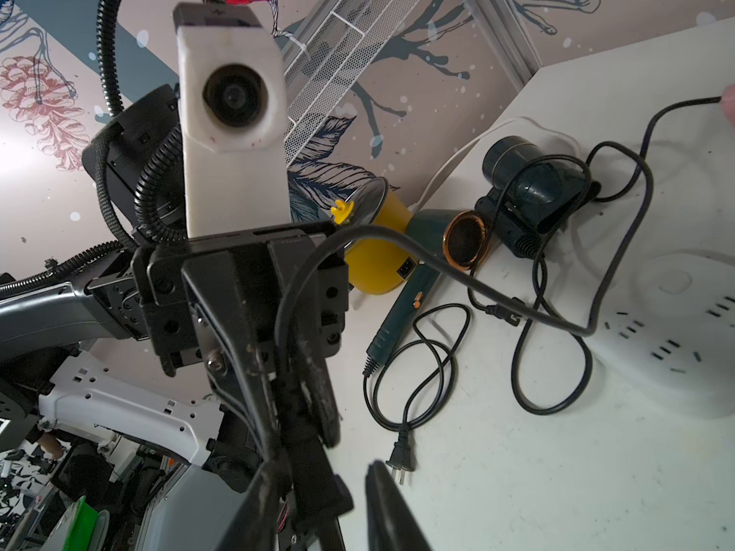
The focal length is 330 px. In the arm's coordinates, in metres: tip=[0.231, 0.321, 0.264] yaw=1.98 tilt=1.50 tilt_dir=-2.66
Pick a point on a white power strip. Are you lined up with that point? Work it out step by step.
White power strip: pixel (697, 320)
Where the gripper would land if it went straight down: (331, 482)
Error right in the picture ≈ 0.153 m
Error up in the picture ≈ 0.132 m
Picture right, in the arm's axes = (cos(yaw), sin(yaw)) = (cos(1.98), sin(1.98)) = (-0.398, 0.917)
Picture up, in the arm's axes = (-sin(yaw), cos(yaw)) = (-0.917, -0.398)
Move = error right · picture right + error up · picture up = 0.153 · (-0.398, 0.917) + 0.132 · (-0.917, -0.398) = (-0.182, 0.088) m
Goal = tip + move = (0.231, 0.321) + (-0.182, 0.088) = (0.049, 0.409) m
Length of the move = √((-0.182)² + 0.088²) = 0.202 m
Lined up (within 0.02 m)? 0.202 ≥ 0.02, so no
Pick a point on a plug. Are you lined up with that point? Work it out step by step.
Plug: pixel (400, 461)
Where the gripper would land if it went straight down: (331, 482)
Error right in the picture ≈ -0.115 m, ignoring height (the point only appears right of the landing spot because of the viewpoint)
Error up in the picture ≈ 0.161 m
Picture right, in the arm's axes = (cos(yaw), sin(yaw)) = (cos(1.98), sin(1.98)) = (-0.398, 0.917)
Picture up, in the arm's axes = (-sin(yaw), cos(yaw)) = (-0.917, -0.398)
Move = error right · picture right + error up · picture up = -0.115 · (-0.398, 0.917) + 0.161 · (-0.917, -0.398) = (-0.102, -0.170) m
Goal = tip + move = (0.231, 0.321) + (-0.102, -0.170) = (0.129, 0.151) m
Length of the move = √((-0.102)² + (-0.170)²) = 0.198 m
Lined up (within 0.02 m)? 0.198 ≥ 0.02, so no
